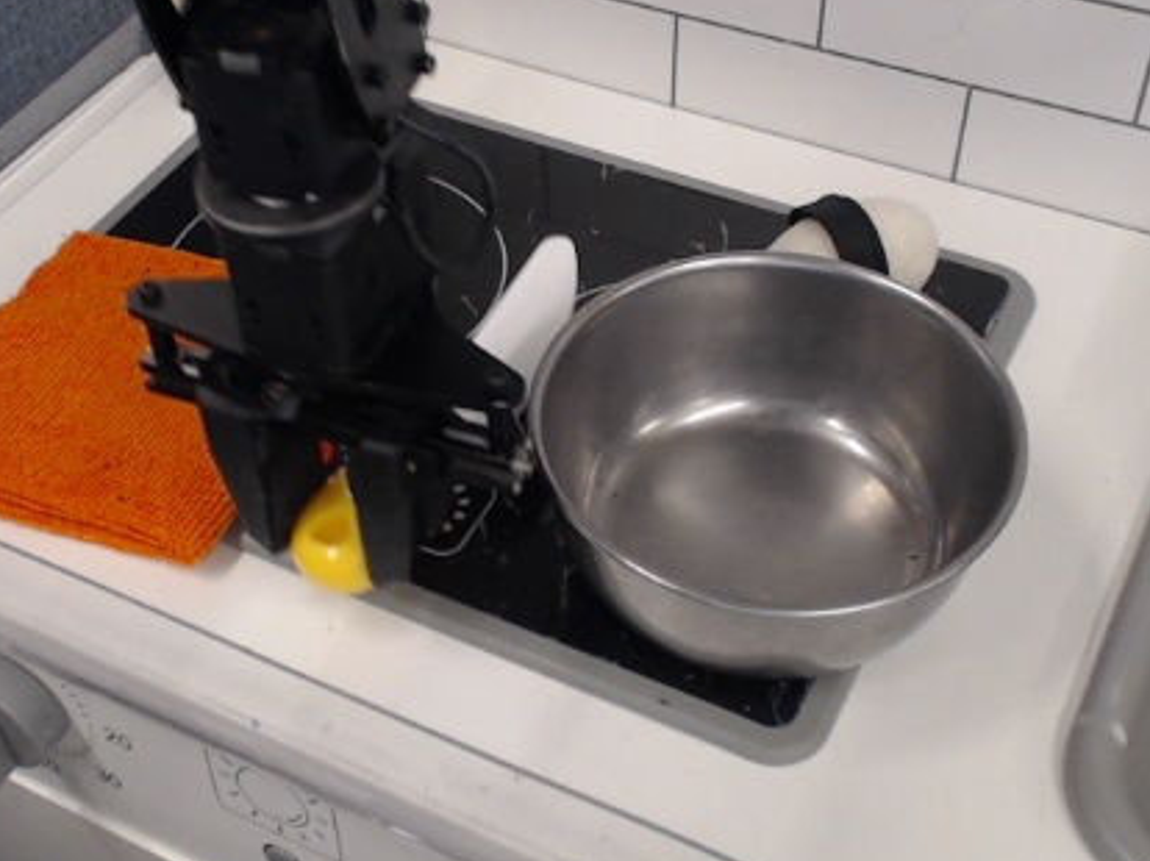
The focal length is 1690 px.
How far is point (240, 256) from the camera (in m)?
0.364
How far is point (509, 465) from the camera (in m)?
0.382
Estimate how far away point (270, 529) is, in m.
0.422
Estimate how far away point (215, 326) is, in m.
0.391
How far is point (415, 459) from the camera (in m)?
0.386
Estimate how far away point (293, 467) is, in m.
0.425
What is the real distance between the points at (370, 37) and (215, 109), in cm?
3.5
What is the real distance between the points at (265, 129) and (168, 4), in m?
0.031
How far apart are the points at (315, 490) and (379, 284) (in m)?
0.081
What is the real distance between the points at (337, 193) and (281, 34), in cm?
3.5
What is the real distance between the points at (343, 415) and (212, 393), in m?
0.032
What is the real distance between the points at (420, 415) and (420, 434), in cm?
0.5
